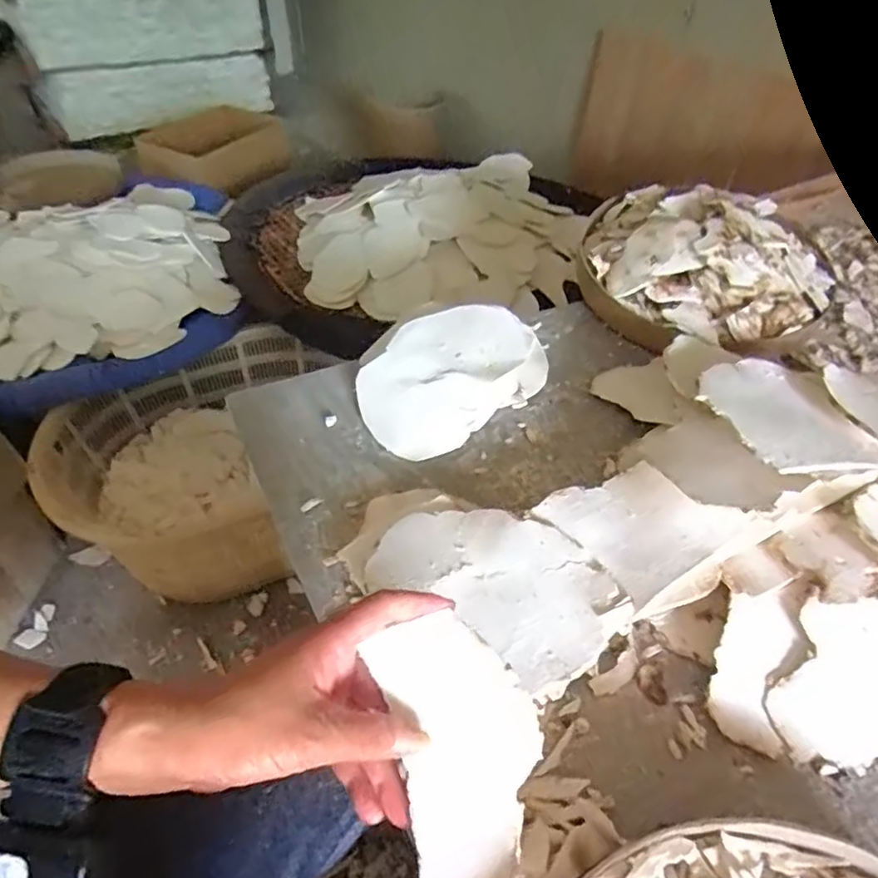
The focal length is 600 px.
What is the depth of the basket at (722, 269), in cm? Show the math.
Edge pixels: (578, 269), (835, 278)
Actual size ≈ 30.8 cm
Size in the image = √((835 − 578)² + (278 − 269)²) = 257 px
Distance = focal length × actual size / size in the image = 600 × 30.8 / 257 = 71.9 cm
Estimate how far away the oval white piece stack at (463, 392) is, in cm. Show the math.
Edge pixels: (370, 434), (528, 325)
Actual size ≈ 19.8 cm
Size in the image = √((528 − 370)² + (434 − 325)²) = 192 px
Distance = focal length × actual size / size in the image = 600 × 19.8 / 192 = 61.9 cm
